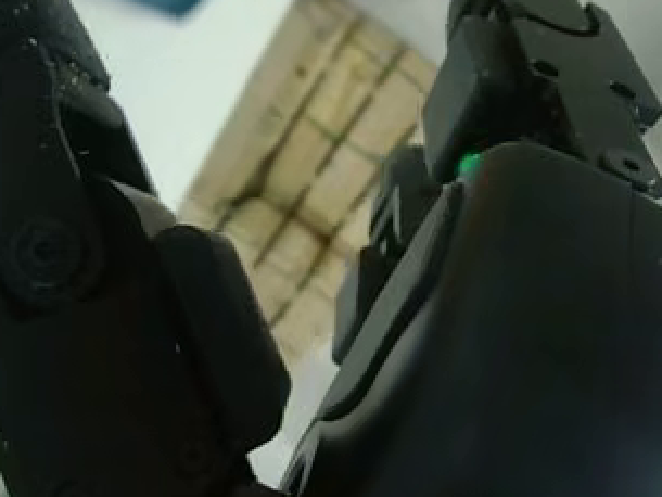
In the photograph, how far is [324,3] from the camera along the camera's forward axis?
11.118 feet

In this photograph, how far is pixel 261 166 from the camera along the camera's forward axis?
3.499 m

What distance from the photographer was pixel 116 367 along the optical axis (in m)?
0.069

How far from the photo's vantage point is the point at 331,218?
347.6 cm

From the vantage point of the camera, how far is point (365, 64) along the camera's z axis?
3.409m

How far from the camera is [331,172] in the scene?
3.458m

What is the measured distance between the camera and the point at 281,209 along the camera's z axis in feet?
11.492

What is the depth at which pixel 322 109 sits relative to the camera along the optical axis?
11.247 ft
